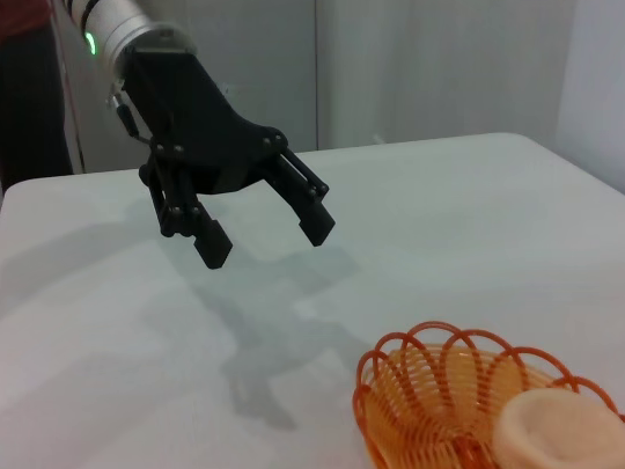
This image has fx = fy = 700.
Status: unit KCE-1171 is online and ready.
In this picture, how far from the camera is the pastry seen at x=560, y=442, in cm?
It's about 34.6 cm away.
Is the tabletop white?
Yes, it's white.
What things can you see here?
A black robot gripper, a white table, and an orange woven basket with a pale, rounded item in it.
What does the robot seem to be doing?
Probably picking or placing an item
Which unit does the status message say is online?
KCE-1171
